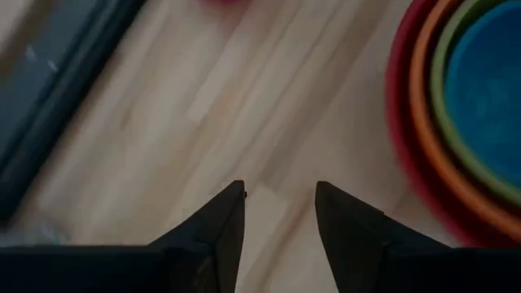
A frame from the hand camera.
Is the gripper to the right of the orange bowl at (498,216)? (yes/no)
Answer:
no
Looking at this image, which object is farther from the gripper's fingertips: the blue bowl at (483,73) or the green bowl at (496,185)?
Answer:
blue bowl
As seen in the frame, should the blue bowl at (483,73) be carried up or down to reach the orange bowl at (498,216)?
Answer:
down
